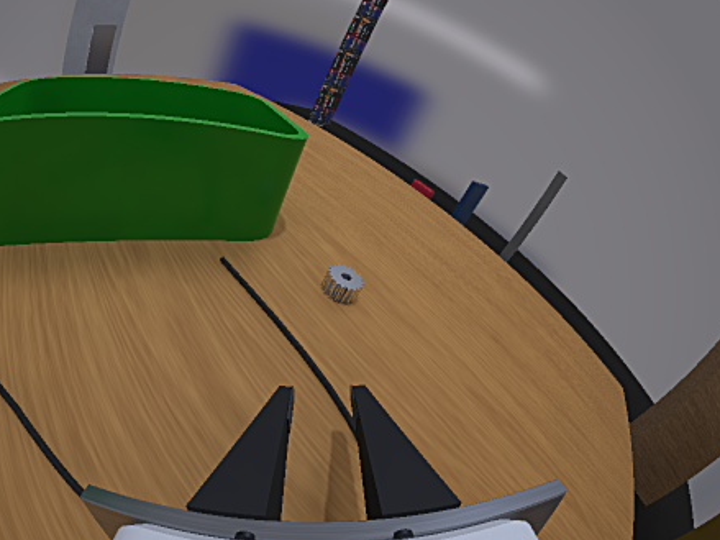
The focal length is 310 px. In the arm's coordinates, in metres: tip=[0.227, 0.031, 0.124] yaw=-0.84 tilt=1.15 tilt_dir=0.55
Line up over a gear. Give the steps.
Gear: pixel (341, 288)
Where the gripper would land if lowered straight down: (301, 417)
Error right in the picture ≈ 0.020 m
Error up in the picture ≈ 0.095 m
Picture right, in the arm's axes = (cos(yaw), sin(yaw)) = (cos(-0.84), sin(-0.84)) = (0.667, -0.745)
Picture up, in the arm's axes = (-sin(yaw), cos(yaw)) = (0.745, 0.667)
Move = error right * picture right + error up * picture up = 0.020 * (0.667, -0.745) + 0.095 * (0.745, 0.667) = (0.084, 0.048) m
Goal = tip + move = (0.227, 0.031) + (0.084, 0.048) = (0.311, 0.079) m
Length of the move = sqrt(0.084^2 + 0.048^2) = 0.097 m
Lined up to begin with (within 0.02 m)? 0.097 >= 0.02, so no
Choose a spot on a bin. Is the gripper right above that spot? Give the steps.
Bin: pixel (125, 161)
Where the gripper would land if lowered straight down: (301, 417)
Error right in the picture ≈ -0.139 m
Error up in the picture ≈ 0.094 m
Picture right, in the arm's axes = (cos(yaw), sin(yaw)) = (cos(-0.84), sin(-0.84)) = (0.667, -0.745)
Picture up, in the arm's axes = (-sin(yaw), cos(yaw)) = (0.745, 0.667)
Move = error right * picture right + error up * picture up = -0.139 * (0.667, -0.745) + 0.094 * (0.745, 0.667) = (-0.023, 0.166) m
Goal = tip + move = (0.227, 0.031) + (-0.023, 0.166) = (0.204, 0.197) m
Length of the move = sqrt((-0.023)^2 + 0.166^2) = 0.168 m
Lined up (within 0.02 m)? 0.168 >= 0.02, so no
